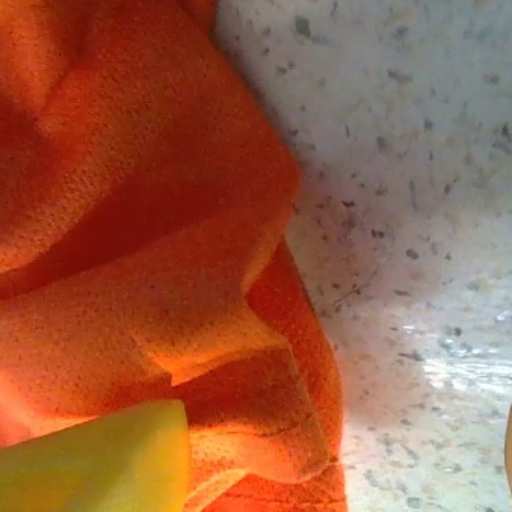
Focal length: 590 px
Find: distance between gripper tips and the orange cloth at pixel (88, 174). Approximately 62 mm.
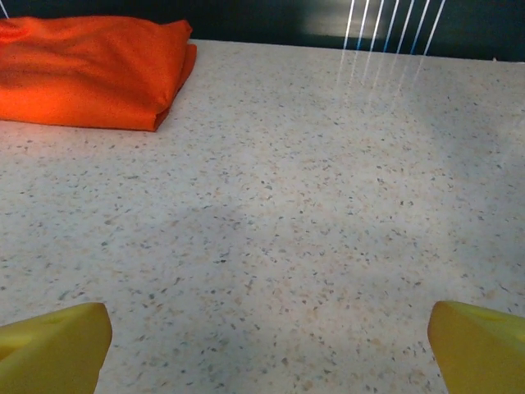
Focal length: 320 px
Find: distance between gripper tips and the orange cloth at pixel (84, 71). Approximately 297 mm.
